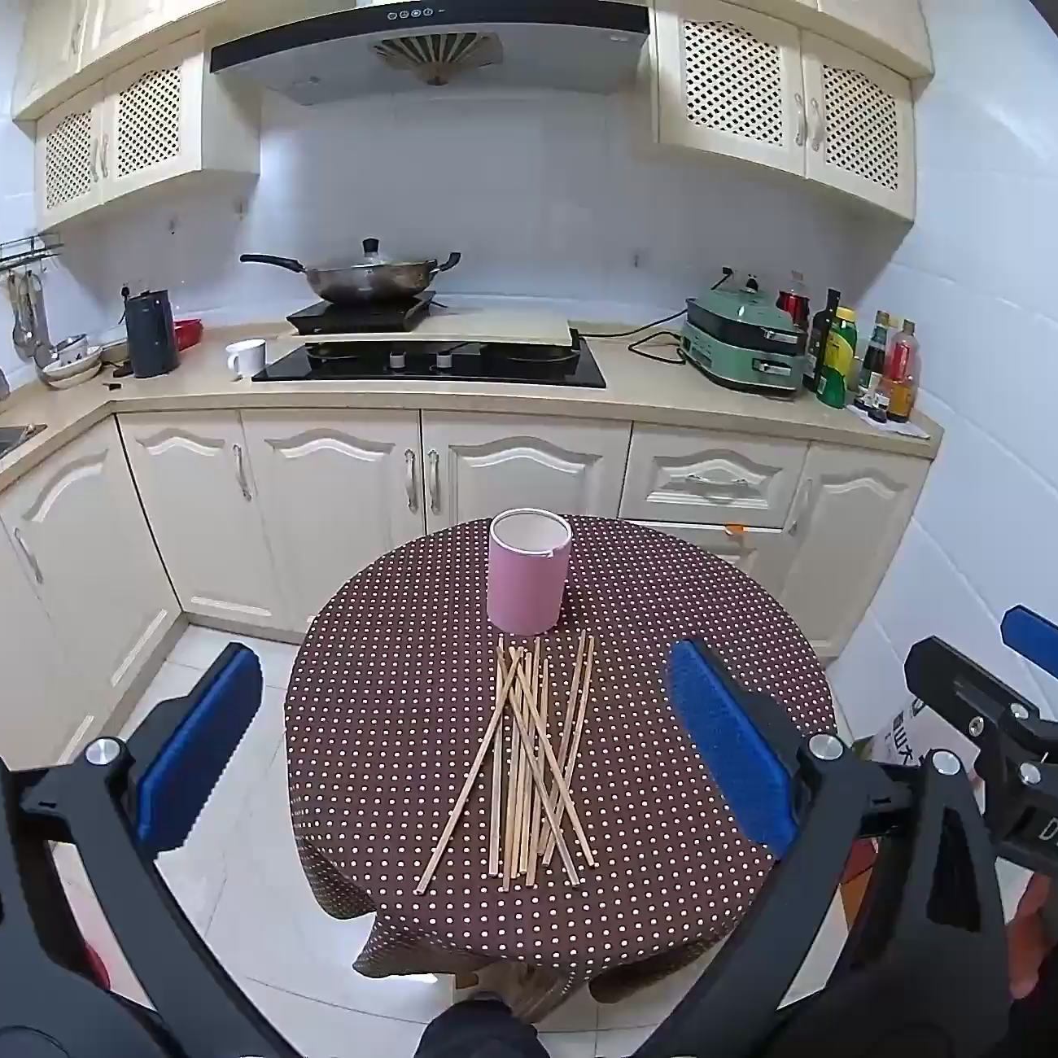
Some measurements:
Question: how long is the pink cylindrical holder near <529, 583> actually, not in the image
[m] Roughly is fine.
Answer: It's about 0.13 m long.

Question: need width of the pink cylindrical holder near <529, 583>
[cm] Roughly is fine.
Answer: Maybe 8 cm.

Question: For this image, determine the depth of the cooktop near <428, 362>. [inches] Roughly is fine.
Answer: 39 in from the camera.

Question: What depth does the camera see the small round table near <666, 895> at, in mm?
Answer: I'd say 255 mm.

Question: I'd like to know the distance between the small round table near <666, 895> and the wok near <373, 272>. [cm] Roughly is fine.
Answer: Estimated: 111 cm.

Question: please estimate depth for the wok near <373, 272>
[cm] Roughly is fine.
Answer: Roughly 98 cm from the viewpoint.

